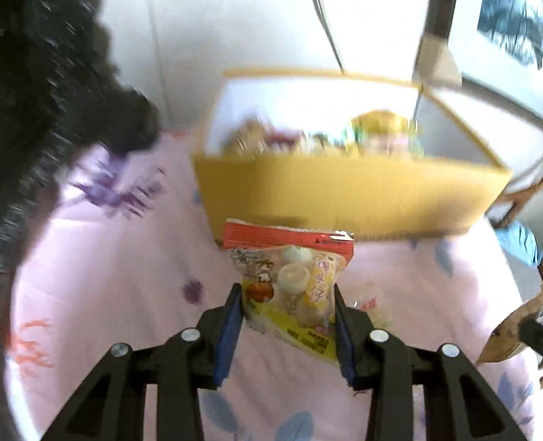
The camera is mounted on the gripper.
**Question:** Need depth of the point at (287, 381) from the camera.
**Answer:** The depth of the point at (287, 381) is 6.8 inches.

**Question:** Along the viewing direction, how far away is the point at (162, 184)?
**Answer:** From the viewpoint of this photo, the point at (162, 184) is 12.8 inches away.

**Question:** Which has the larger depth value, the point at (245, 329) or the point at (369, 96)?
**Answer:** In this photo, of the point at (245, 329) and the point at (369, 96), the more distant one is the point at (369, 96).

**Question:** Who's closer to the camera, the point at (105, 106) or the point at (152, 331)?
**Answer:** Comparing the point at (105, 106) and the point at (152, 331), the smaller distance from the camera belongs to the point at (152, 331).

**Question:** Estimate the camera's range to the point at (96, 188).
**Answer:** The distance between the camera and the point at (96, 188) comes out to 12.7 inches.

